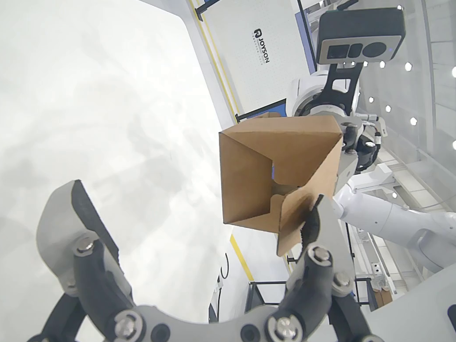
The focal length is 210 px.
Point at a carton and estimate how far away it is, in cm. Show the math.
Pixel: (256, 180)
Edges: (221, 188), (335, 185)
Apparent span = sqrt((335 - 221)**2 + (188 - 185)**2) = 114 px
Physical span ~ 8.2 cm
Distance from the camera = focal length * physical span / apparent span = 210 * 8.2 / 114 = 15.1 cm
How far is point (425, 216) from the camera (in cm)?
44.9
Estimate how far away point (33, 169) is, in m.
0.193
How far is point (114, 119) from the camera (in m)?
0.296
